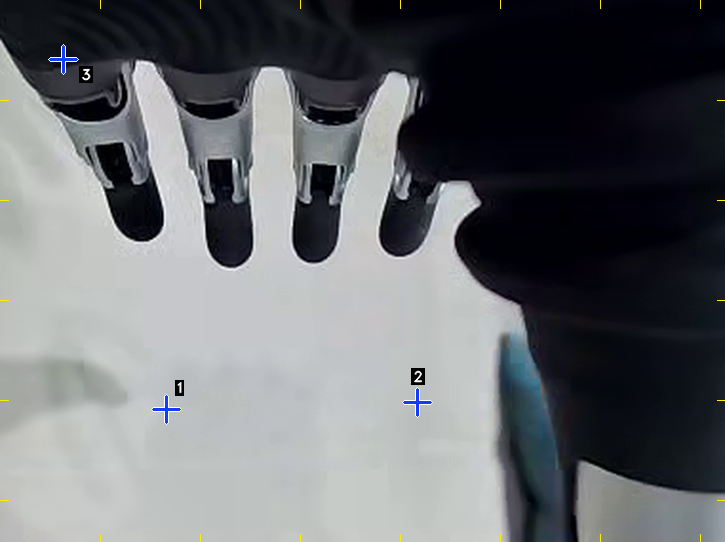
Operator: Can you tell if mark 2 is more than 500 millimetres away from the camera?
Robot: no
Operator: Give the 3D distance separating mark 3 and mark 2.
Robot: 305 millimetres
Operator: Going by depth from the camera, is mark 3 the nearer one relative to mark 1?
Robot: yes
